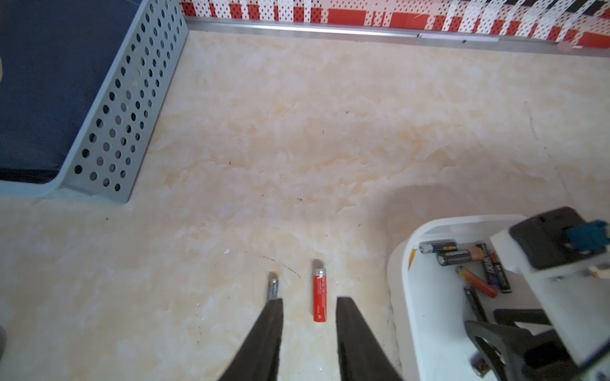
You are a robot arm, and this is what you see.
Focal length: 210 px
In camera coordinates, the light-blue perforated basket at pixel x=122, y=109 has a depth of 22.3 centimeters.
In camera coordinates, the red battery at pixel x=319, y=295 has a depth of 22.0 centimeters.
In camera coordinates, the grey battery at pixel x=272, y=290 has a depth of 22.3 centimeters.
In camera coordinates, the spot at x=137, y=175 has a depth of 25.8 centimeters.
In camera coordinates, the spot at x=71, y=83 has a depth of 19.6 centimeters.
